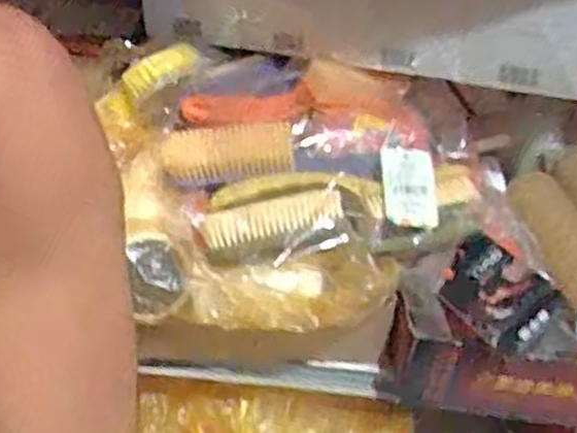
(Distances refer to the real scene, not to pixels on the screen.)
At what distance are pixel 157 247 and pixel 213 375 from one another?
5.94 inches

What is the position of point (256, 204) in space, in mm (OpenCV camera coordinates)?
(-24, -9, 548)

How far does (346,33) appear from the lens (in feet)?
2.08

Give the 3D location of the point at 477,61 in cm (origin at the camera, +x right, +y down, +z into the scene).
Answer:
(15.6, -12.8, 60.5)

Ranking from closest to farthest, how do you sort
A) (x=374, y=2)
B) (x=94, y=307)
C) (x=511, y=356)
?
(x=94, y=307), (x=511, y=356), (x=374, y=2)

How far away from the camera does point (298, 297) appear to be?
1.711ft

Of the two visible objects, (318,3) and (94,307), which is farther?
(318,3)

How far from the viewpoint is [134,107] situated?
23.93 inches

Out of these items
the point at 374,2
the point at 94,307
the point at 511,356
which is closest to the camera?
the point at 94,307

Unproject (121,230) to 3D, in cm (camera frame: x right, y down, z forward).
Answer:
(-8.8, 0.7, 38.7)

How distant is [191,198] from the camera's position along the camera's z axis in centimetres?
57.0

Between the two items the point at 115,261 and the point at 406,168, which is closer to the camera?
the point at 115,261

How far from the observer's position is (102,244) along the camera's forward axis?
1.241 ft

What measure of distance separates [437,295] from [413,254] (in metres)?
0.04

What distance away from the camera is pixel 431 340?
0.55m

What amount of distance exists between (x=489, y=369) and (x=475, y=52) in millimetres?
254

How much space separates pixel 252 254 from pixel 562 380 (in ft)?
0.83

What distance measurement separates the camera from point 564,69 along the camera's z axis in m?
0.58

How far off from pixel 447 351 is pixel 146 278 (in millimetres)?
232

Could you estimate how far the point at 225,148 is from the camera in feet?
1.86

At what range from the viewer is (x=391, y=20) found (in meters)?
0.61

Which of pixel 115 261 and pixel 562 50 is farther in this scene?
pixel 562 50

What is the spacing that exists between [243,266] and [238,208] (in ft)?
0.15
